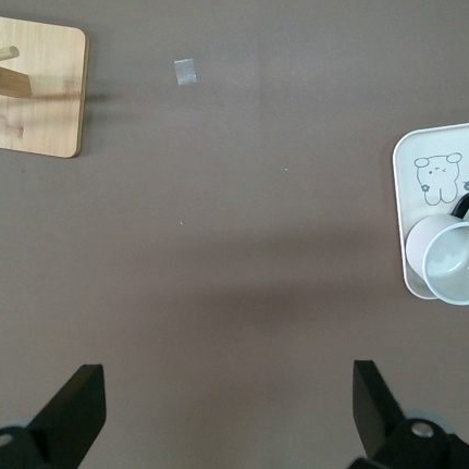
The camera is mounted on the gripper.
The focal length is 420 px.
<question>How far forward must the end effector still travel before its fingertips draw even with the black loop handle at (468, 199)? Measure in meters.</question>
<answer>In the pointing direction, the distance still to close between the jaws and the black loop handle at (468, 199) is 0.353 meters.</answer>
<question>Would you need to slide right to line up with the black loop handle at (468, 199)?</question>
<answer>yes</answer>
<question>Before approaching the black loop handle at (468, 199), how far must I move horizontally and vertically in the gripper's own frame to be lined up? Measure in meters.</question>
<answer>To line the gripper up with the black loop handle at (468, 199) in its own frame, it should move 0.266 meters to the right and 0.047 meters up.</answer>
